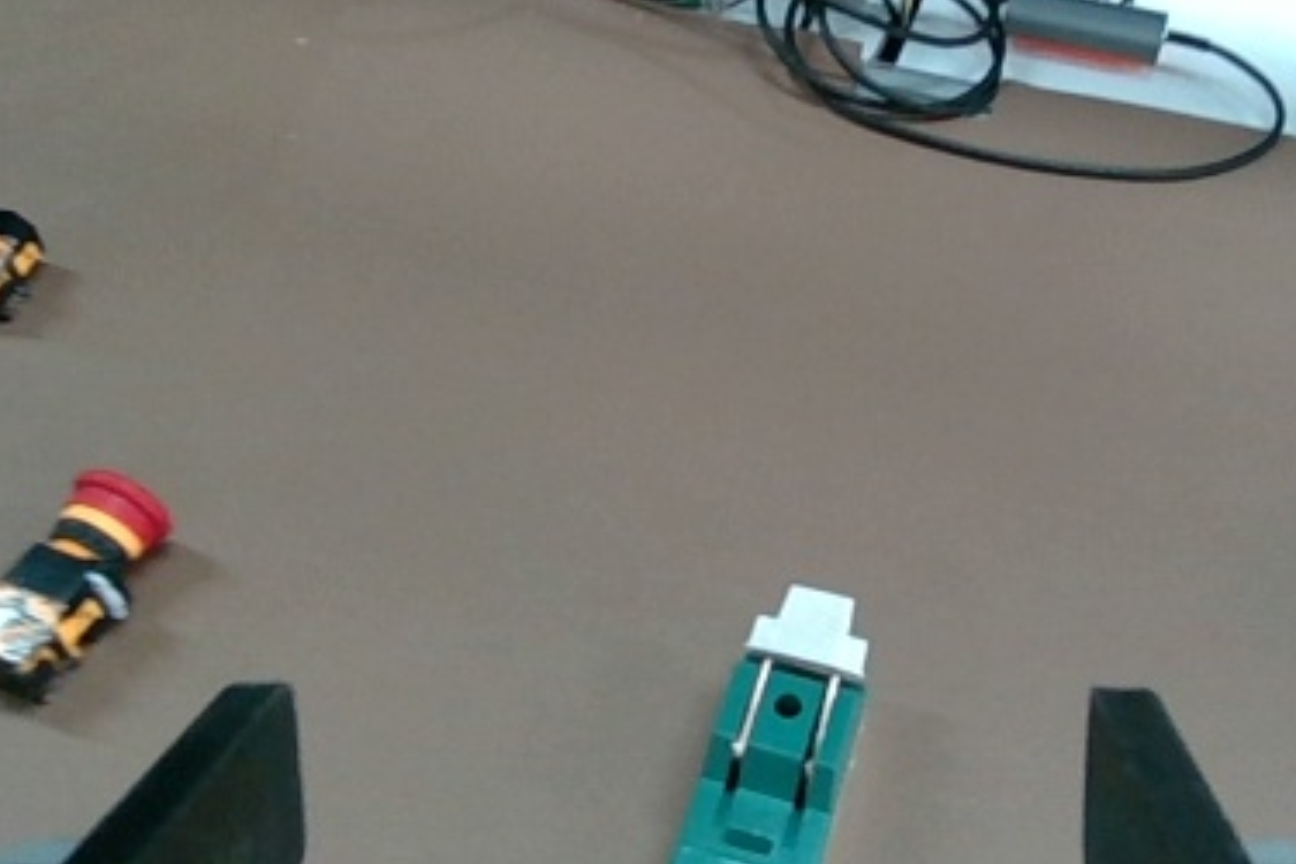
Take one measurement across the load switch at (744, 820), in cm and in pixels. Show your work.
Real size ≈ 4.4 cm
Endpoints: (689, 804), (828, 845)
Size in pixels = √((828 − 689)² + (845 − 804)²) = 145 px
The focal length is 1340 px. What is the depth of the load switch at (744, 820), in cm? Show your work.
Depth = focal length × real size / size in pixels = 1340 × 4.4 / 145 = 40.7 cm
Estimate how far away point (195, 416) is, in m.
0.551
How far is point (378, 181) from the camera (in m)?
0.670
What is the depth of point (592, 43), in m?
0.772
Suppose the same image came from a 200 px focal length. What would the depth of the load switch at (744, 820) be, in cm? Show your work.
Depth = focal length × real size / size in pixels = 200 × 4.4 / 145 = 6.1 cm
